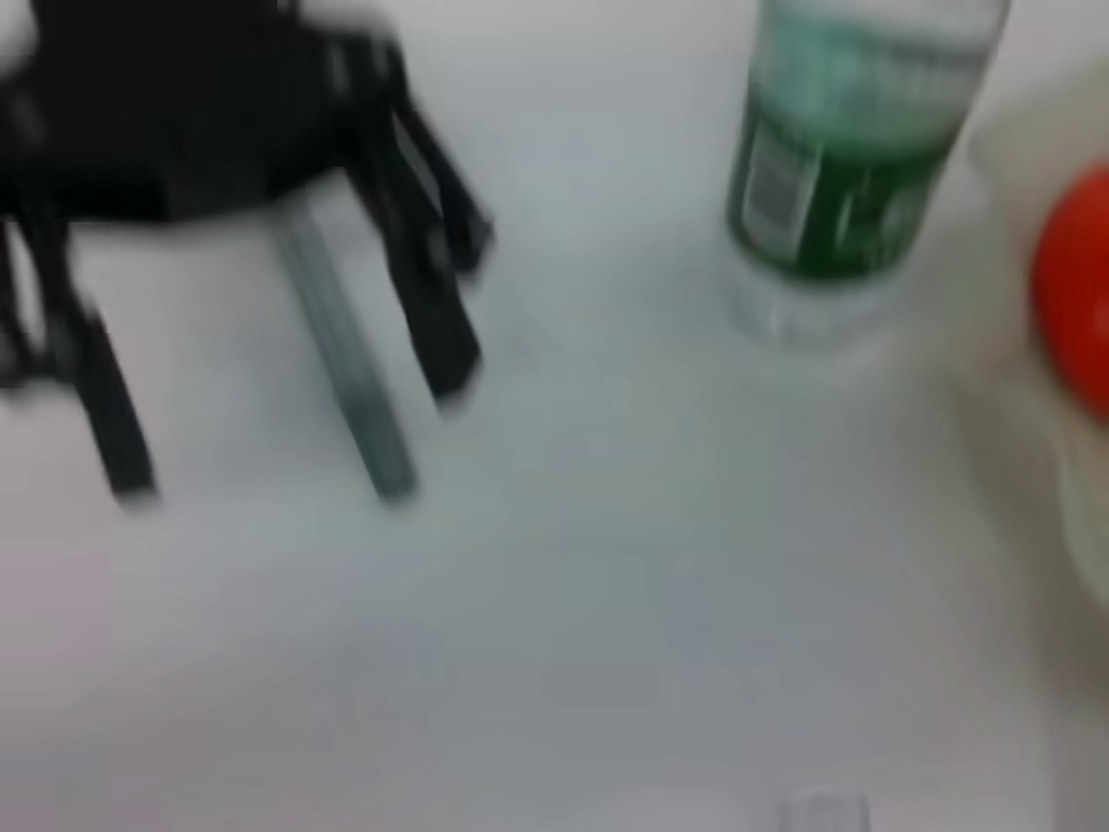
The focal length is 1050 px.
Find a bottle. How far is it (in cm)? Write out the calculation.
Location: (849, 156)
Edges: (740, 144), (939, 178)
Apparent size = sqrt((939 - 740)**2 + (178 - 144)**2) = 202 px
True size ~ 5.4 cm
Depth = focal length * true size / apparent size = 1050 * 5.4 / 202 = 28.1 cm
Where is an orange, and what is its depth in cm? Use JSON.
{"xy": [1078, 286], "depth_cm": 30.0}
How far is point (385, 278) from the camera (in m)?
0.354
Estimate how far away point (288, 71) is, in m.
0.219
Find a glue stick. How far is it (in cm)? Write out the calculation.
Location: (356, 390)
Edges: (321, 359), (364, 341)
Apparent size = sqrt((364 - 321)**2 + (359 - 341)**2) = 47 px
True size ~ 1.5 cm
Depth = focal length * true size / apparent size = 1050 * 1.5 / 47 = 33.5 cm
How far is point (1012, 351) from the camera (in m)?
0.319
